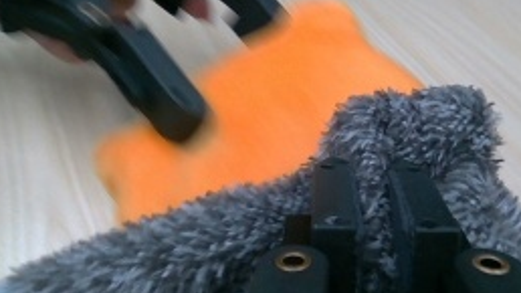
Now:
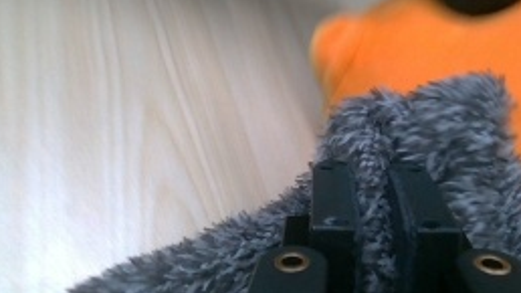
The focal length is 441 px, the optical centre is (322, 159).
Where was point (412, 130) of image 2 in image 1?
moved
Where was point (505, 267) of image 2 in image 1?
on the gripper
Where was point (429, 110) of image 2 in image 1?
moved
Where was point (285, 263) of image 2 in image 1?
on the gripper
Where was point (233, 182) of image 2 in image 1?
hidden
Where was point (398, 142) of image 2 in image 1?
moved
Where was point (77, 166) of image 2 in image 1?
out of view
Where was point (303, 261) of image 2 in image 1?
on the gripper
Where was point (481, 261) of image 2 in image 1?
on the gripper
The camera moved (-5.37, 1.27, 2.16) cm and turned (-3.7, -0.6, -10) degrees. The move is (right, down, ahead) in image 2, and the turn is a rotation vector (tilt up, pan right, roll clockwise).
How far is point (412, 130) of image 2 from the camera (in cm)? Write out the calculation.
Match in image 1: it moved, so can't triangulate
Depth by eye ≈ 9.8 cm
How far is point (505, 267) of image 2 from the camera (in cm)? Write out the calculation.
Match in image 1: it moves with the camera, so can't triangulate
Depth by eye ≈ 6.7 cm
